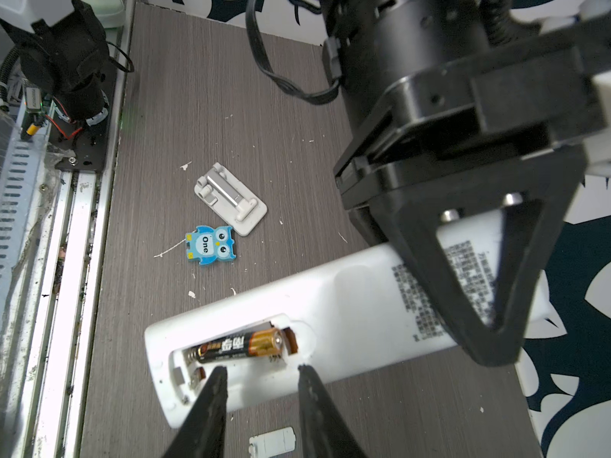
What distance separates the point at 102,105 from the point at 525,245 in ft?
1.580

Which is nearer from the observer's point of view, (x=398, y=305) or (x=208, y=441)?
(x=208, y=441)

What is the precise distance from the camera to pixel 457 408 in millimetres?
469

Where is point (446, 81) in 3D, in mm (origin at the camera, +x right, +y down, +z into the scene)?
(38, -39, 79)

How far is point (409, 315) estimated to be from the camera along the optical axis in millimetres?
119

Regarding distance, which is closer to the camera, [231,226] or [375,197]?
[375,197]

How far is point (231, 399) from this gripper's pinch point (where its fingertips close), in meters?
0.036

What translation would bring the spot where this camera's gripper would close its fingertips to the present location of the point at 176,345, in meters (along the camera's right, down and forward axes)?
(-0.045, 0.000, 0.021)

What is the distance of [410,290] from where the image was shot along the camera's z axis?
12.0 cm

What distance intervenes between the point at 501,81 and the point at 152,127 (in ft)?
1.484

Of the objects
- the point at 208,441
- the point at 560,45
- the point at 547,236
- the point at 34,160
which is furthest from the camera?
the point at 34,160

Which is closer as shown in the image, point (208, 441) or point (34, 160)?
point (208, 441)

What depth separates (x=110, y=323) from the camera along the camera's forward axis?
29.2 centimetres

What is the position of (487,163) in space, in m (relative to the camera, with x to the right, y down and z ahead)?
(0.062, -0.021, 0.100)

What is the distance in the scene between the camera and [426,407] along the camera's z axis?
17.55 inches

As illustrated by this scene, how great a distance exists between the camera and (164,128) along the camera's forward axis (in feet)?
1.306

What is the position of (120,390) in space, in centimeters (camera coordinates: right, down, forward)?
(-22.5, 18.4, 27.7)

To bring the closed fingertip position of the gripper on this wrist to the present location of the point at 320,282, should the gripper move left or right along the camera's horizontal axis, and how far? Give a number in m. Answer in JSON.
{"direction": "right", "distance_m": 0.022}

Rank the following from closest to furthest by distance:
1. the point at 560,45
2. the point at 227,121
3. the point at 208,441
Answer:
1. the point at 208,441
2. the point at 560,45
3. the point at 227,121

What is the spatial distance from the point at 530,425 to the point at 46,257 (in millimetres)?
816

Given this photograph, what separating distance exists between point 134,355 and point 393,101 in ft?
1.221

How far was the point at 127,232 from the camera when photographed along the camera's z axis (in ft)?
1.083

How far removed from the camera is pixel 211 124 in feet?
1.432

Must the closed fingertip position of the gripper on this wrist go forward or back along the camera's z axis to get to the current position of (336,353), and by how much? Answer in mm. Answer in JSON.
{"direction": "forward", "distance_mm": 25}

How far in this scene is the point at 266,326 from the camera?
0.117 metres

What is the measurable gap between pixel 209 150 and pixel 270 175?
0.366 feet

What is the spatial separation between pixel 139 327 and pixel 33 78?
1.005ft
